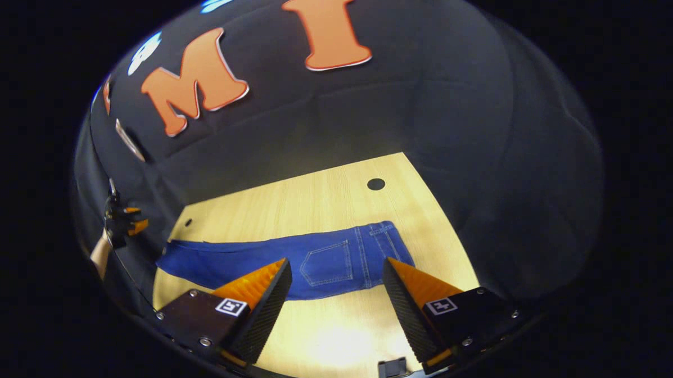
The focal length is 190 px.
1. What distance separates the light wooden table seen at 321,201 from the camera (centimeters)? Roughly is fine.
46 cm
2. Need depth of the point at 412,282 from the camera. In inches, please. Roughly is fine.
4 in
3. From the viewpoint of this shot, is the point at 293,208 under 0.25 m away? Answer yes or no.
no
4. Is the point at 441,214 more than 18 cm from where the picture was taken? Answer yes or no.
yes
